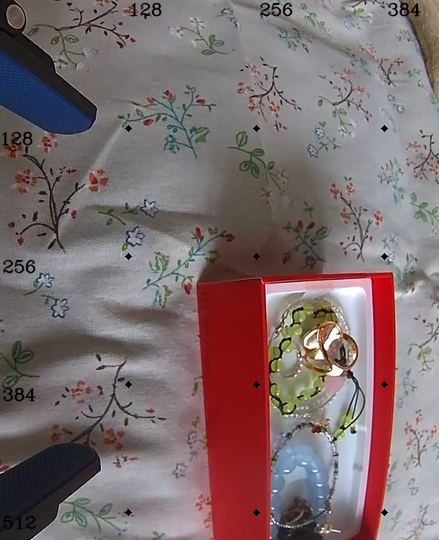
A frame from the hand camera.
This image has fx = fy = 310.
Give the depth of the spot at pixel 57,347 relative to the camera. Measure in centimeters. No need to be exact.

15 cm

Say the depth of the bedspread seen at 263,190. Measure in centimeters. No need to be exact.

21 cm

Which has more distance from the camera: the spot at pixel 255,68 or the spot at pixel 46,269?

the spot at pixel 255,68

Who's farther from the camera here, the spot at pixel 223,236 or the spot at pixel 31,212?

the spot at pixel 223,236

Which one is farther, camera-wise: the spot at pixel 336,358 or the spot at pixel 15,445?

the spot at pixel 336,358

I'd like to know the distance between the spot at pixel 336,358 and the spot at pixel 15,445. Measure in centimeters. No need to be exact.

16 cm

